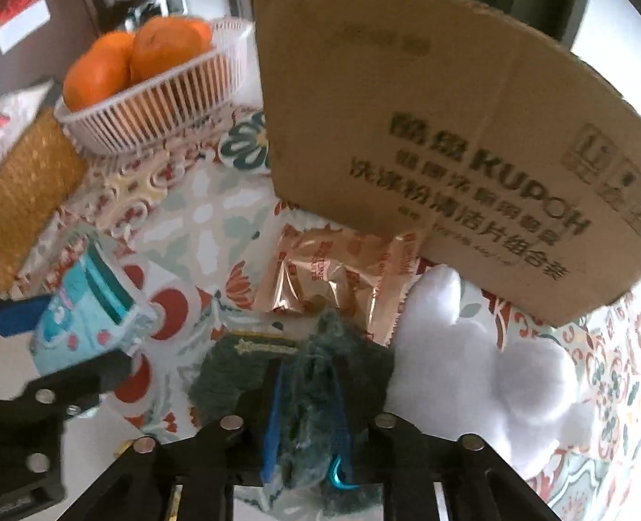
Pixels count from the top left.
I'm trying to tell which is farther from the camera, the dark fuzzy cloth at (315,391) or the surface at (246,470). the dark fuzzy cloth at (315,391)
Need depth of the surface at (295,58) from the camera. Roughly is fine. 102 mm
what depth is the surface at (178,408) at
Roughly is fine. 136 mm
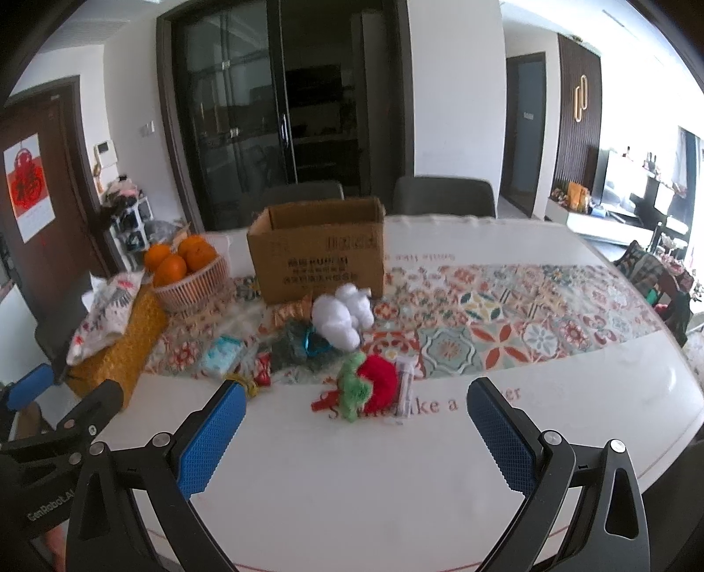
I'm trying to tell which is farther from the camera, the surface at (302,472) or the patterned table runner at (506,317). the patterned table runner at (506,317)
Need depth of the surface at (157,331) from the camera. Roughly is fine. 453 mm
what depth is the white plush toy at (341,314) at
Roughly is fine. 383 mm
